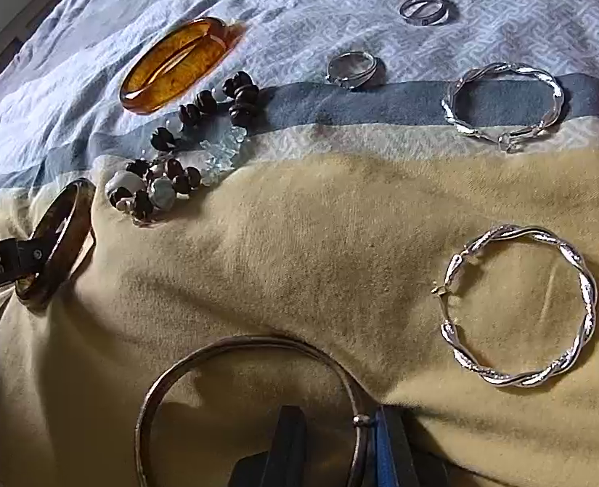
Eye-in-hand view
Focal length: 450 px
I'm trying to figure out if the surface at (107, 373) or the surface at (173, 184) is closer to the camera. Which?
surface at (107, 373)
Which is closer to where the photo was taken from, the surface at (550, 384) or the surface at (313, 65)?
surface at (550, 384)
How distant is the surface at (313, 65) from the surface at (577, 389)? Give it in cm. Leave out the unit.
15.2
The surface at (107, 237) is how far from the camera? Give it in cm. Leave out the unit.
17.3
Is it the surface at (435, 158) or the surface at (577, 389) that's closer to the camera?
surface at (577, 389)
Calculate the distance from the surface at (173, 184) to the surface at (107, 373). Give it in cm. Leave out the unit.
7.4
